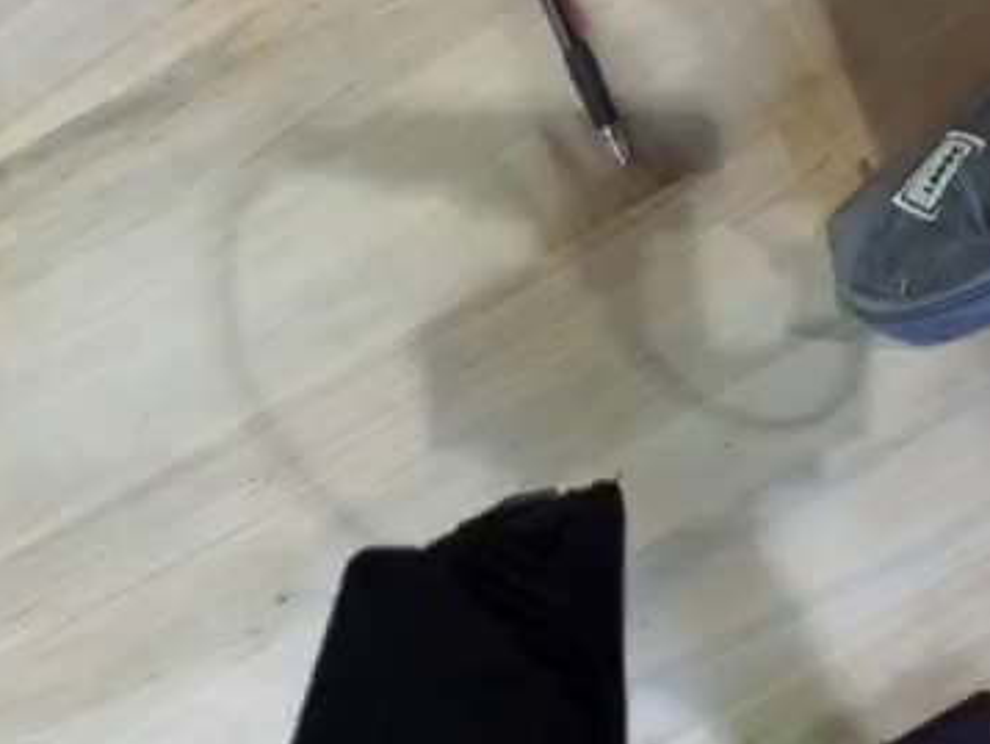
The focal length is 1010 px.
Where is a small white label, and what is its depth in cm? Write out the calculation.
Pixel: (927, 186)
Edge pixels: (911, 212), (964, 134)
Apparent size = √((964 - 911)² + (212 - 134)²) = 94 px
Physical size ≈ 4.0 cm
Distance = focal length · physical size / apparent size = 1010 · 4.0 / 94 = 43.0 cm
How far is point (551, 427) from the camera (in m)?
0.45
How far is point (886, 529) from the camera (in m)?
0.47
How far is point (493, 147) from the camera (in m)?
0.42
